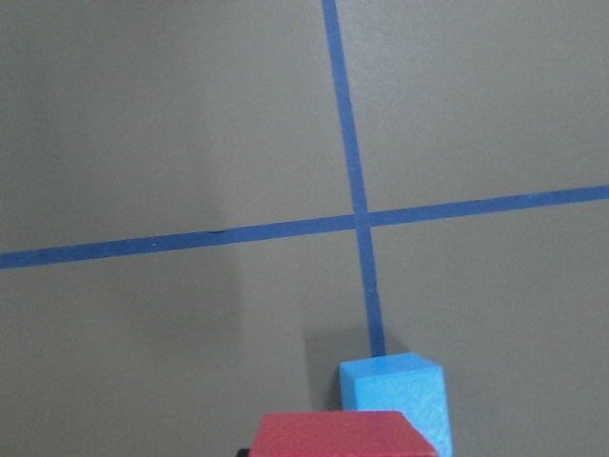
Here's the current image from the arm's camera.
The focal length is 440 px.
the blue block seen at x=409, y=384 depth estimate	238 mm
